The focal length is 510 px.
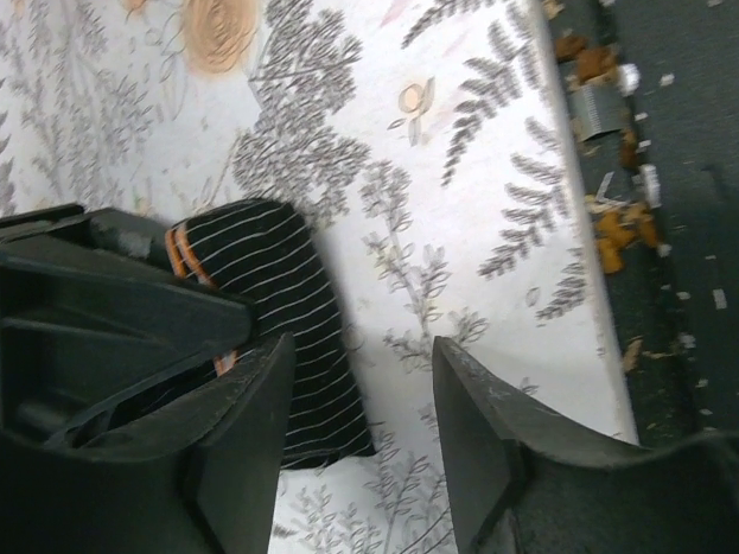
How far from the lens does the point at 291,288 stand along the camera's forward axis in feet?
0.539

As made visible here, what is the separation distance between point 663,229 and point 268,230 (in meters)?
0.112

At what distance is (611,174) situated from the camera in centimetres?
12.9

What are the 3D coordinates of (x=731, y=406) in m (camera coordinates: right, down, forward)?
(0.084, 0.030, 0.117)

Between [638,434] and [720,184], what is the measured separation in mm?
64

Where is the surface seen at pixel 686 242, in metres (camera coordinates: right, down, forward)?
(0.074, -0.008, 0.118)

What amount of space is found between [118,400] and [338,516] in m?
0.088

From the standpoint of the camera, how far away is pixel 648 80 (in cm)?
11.9

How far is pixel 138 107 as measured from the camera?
22.3 centimetres

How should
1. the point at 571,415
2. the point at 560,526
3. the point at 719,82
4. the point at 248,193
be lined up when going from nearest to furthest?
1. the point at 560,526
2. the point at 719,82
3. the point at 571,415
4. the point at 248,193

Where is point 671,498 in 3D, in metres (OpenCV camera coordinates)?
(0.023, 0.017, 0.038)

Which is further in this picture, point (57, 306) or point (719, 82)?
point (57, 306)

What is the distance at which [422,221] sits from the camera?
0.155 m

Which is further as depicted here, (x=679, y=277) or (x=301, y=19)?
(x=301, y=19)

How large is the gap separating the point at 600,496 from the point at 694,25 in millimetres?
113

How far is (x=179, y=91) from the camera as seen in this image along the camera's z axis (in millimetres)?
207

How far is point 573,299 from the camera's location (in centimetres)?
13.4

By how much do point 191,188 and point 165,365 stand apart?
8.2 centimetres

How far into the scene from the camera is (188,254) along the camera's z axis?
15.8cm

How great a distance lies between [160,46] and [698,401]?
8.89 inches

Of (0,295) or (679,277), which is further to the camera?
(0,295)

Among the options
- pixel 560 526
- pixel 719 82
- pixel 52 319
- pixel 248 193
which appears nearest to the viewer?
pixel 560 526

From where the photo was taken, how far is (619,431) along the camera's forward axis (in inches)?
5.16
